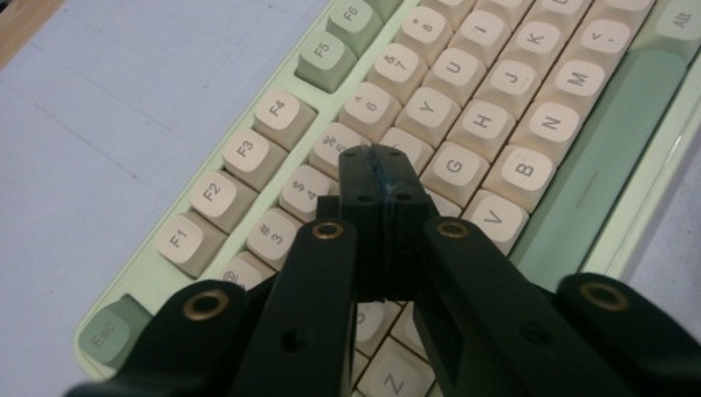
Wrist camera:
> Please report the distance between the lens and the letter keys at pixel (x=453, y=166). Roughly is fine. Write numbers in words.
Six inches.
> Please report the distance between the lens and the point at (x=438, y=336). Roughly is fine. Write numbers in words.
Three inches.
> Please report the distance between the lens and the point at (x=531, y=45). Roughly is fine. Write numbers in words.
Six inches.
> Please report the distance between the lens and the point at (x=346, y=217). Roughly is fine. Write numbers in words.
Four inches.
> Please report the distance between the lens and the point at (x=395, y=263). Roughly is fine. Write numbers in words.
Four inches.
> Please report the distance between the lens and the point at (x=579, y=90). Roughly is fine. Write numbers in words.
Six inches.
